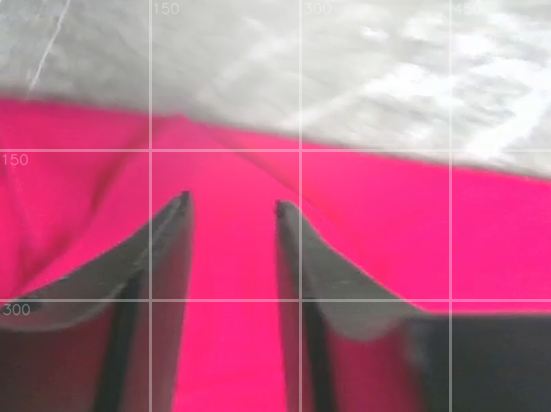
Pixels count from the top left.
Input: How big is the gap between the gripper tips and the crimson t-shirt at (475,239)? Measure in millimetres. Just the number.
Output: 283
